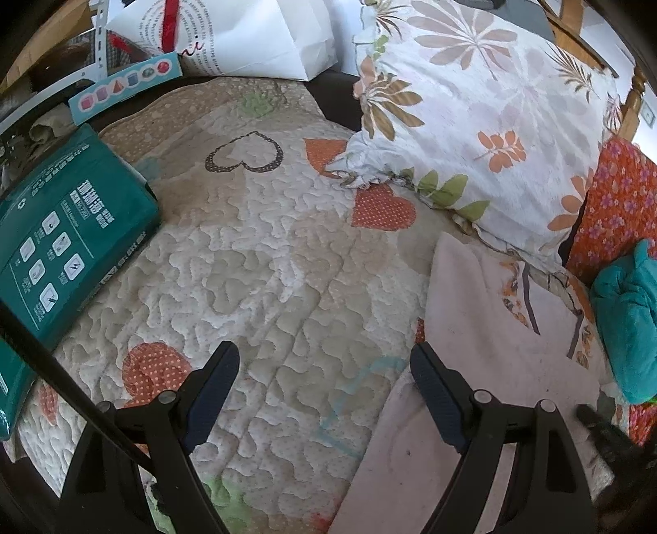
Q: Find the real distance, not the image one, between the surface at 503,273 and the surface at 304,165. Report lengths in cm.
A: Just about 29.5 centimeters.
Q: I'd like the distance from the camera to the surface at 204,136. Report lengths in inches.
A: It's 12.2 inches away.
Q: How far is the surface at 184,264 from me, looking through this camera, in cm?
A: Close to 20.2 centimeters.
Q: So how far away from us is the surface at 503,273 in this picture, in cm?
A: About 26.5 centimeters.
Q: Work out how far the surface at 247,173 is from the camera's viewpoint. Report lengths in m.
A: Close to 0.280 meters.
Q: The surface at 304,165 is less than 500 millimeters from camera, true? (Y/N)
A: Y
